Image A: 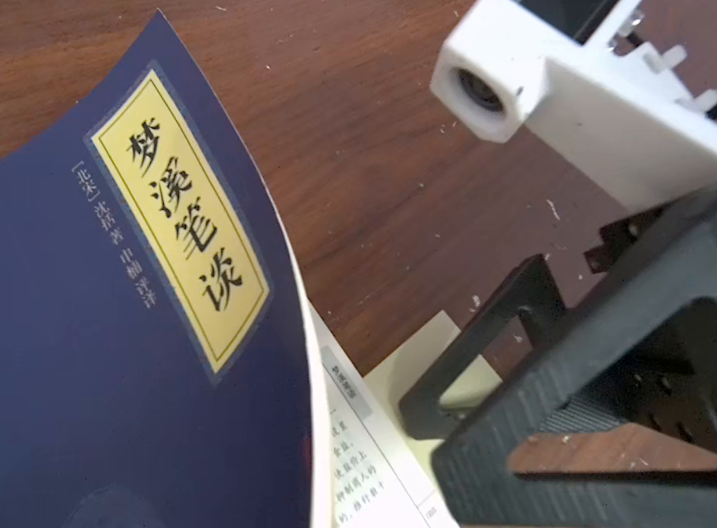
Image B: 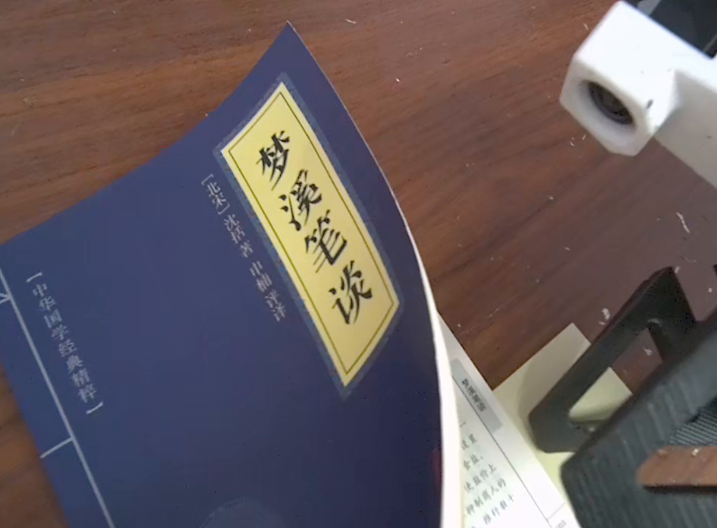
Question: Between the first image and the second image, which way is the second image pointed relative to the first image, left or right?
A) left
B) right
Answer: A)

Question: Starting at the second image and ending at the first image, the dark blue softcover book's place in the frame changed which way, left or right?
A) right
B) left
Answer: B)

